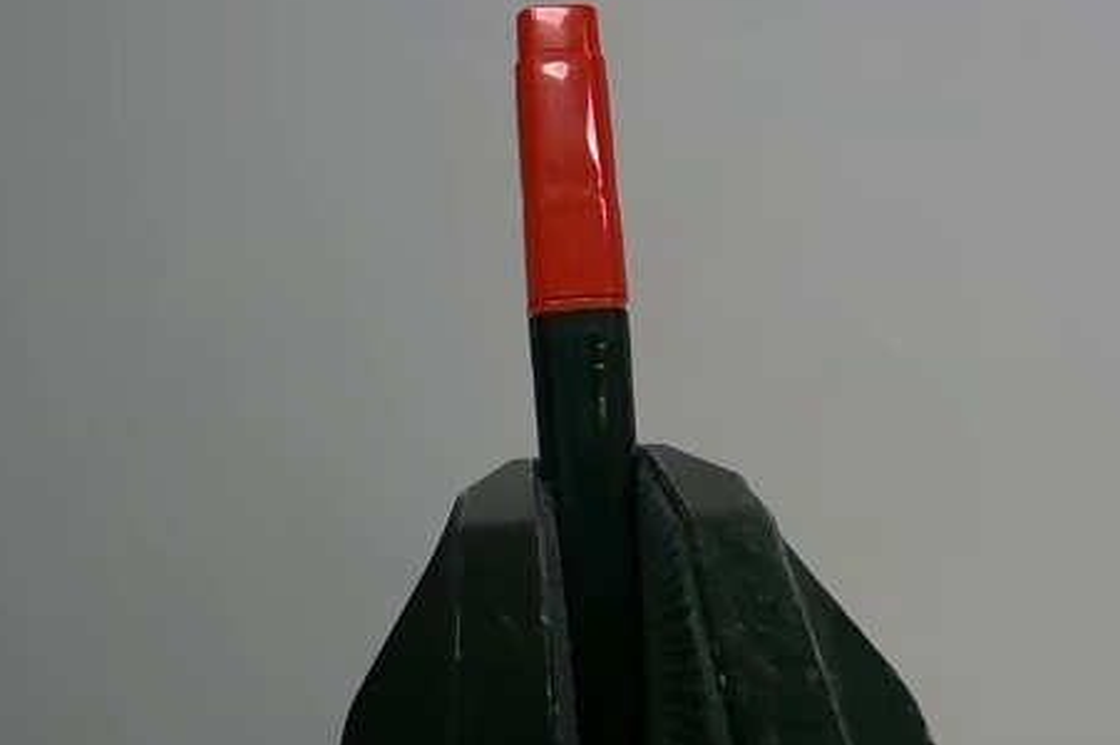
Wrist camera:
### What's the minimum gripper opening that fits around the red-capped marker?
Around 0.4 in.

